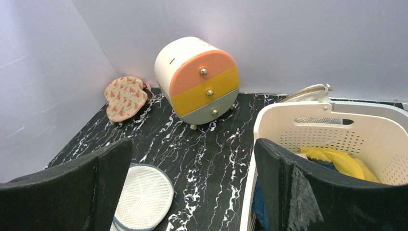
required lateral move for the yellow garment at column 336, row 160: Right.
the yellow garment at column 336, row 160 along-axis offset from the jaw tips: 13.4 cm.
